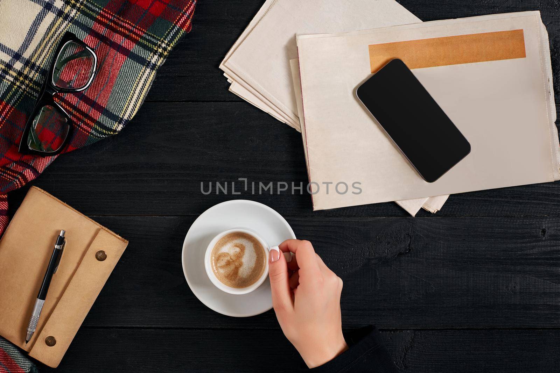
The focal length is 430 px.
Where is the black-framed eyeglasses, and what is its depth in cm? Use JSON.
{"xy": [57, 81], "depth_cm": 50.6}
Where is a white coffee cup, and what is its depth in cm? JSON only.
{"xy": [222, 284], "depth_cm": 48.3}
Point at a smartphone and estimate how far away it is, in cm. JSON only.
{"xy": [414, 120], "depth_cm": 51.6}
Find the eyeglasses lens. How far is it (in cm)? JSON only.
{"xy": [72, 67], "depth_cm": 50.9}
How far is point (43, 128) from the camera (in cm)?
50.7
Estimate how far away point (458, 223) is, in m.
0.542
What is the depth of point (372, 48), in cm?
51.8
